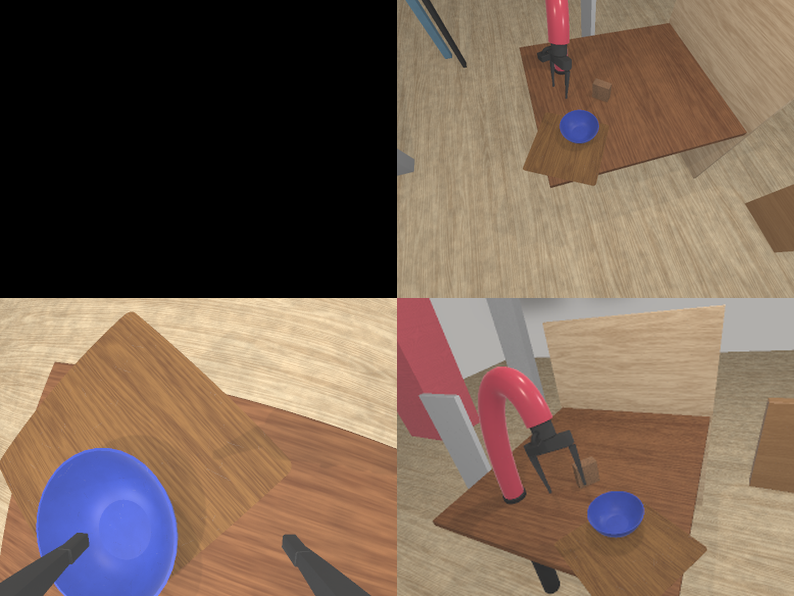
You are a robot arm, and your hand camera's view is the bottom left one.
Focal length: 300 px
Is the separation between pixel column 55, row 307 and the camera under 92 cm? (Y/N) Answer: N
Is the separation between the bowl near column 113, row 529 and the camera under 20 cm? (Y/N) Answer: N
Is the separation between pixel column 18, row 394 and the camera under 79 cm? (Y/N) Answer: N
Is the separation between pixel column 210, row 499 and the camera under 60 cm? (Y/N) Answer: Y
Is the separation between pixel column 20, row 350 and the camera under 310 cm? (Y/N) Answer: Y
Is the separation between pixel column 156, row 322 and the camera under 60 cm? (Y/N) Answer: N
